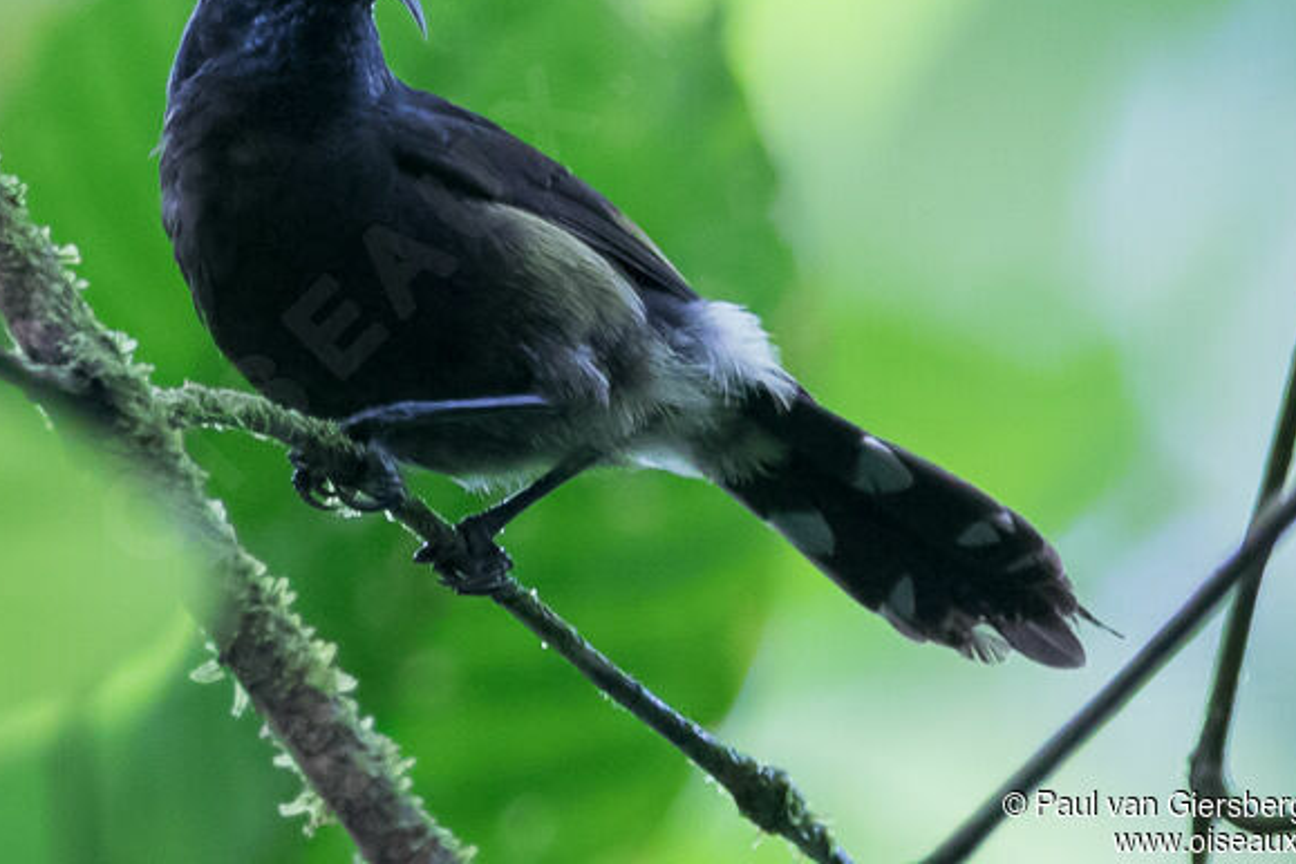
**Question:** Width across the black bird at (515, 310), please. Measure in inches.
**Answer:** 2.2 inches.

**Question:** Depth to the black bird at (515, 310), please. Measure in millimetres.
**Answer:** 396 millimetres.

